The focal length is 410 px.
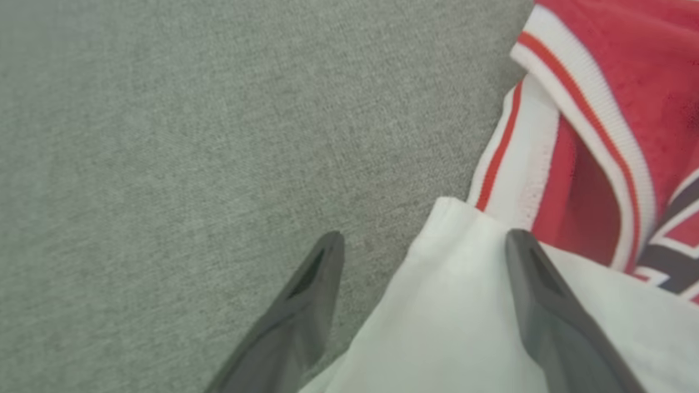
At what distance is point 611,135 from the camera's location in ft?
0.334

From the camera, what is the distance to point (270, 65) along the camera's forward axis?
157 millimetres

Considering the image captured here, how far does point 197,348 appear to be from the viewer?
0.391 feet

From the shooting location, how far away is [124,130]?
0.511ft

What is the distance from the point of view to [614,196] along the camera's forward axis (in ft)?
0.317

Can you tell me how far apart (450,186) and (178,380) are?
9.6cm

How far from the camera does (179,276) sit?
0.129 metres

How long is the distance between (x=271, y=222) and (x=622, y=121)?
107 mm

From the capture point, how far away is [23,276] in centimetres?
13.9

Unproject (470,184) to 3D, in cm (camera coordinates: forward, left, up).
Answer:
(12.4, -3.8, 0.4)

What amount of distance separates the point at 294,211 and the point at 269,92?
47 mm

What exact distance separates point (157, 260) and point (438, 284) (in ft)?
0.283

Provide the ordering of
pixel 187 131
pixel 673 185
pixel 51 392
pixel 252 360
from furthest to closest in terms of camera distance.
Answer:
pixel 187 131, pixel 51 392, pixel 673 185, pixel 252 360

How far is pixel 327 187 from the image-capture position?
132mm

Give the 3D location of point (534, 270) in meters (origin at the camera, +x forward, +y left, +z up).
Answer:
(0.084, -0.041, -0.016)

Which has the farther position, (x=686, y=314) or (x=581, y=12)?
(x=581, y=12)

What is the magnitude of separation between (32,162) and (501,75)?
0.545 feet

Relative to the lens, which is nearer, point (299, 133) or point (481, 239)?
point (481, 239)

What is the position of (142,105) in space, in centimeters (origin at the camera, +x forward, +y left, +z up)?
(15.9, 7.2, 3.2)

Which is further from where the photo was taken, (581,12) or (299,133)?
(299,133)

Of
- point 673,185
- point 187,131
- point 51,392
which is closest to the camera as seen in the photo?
point 673,185

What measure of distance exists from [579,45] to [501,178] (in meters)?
0.044

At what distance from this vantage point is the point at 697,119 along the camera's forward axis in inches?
4.04
